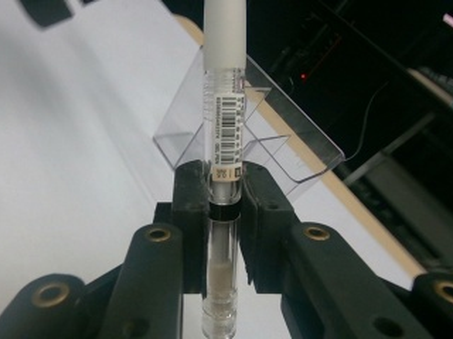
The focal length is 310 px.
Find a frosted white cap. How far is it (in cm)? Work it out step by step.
Position in the image: (224, 21)
Opposite edges: (204, 35), (245, 35)
Span in the image = 245 − 204 = 41 px
Physical span ≈ 1.1 cm
Distance = focal length × physical span ÷ span in the image = 310 × 1.1 ÷ 41 = 8.3 cm
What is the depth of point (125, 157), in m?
0.26
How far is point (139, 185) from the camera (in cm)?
25.1
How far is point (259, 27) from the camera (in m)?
1.51
